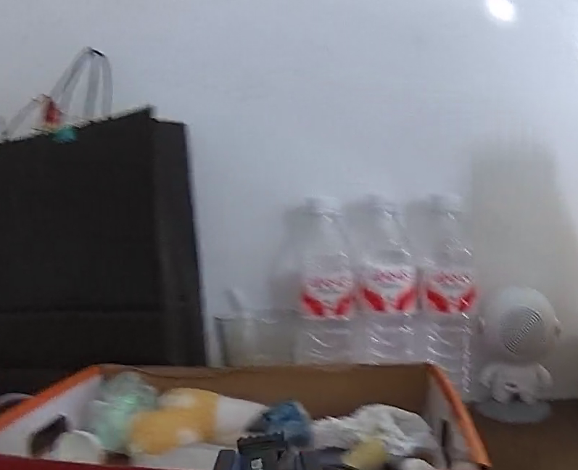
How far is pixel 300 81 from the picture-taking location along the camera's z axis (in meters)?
0.59

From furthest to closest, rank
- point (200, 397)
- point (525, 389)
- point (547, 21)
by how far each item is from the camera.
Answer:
1. point (547, 21)
2. point (525, 389)
3. point (200, 397)

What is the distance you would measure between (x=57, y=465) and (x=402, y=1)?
56.5 centimetres

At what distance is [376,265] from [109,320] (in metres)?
0.27

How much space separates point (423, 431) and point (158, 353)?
256 millimetres

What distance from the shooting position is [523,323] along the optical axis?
483 millimetres

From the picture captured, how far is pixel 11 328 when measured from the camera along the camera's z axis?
0.53 meters

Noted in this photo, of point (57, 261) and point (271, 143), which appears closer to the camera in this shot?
point (57, 261)

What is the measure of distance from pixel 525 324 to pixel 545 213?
0.14 metres

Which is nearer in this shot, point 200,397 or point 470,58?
point 200,397

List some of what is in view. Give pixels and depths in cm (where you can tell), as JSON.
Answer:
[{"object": "small black clip", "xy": [259, 466]}, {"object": "box", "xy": [11, 466], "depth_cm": 26.6}]

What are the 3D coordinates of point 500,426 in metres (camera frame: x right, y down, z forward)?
(0.204, 0.175, 0.465)

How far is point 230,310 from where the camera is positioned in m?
0.60

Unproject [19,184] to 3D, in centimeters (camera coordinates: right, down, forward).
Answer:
(-28.7, -6.4, 53.3)

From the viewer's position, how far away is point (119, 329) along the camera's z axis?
502 millimetres

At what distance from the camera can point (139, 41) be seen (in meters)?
0.62

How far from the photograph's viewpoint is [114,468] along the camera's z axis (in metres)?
0.26

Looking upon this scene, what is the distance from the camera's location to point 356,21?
0.58 metres
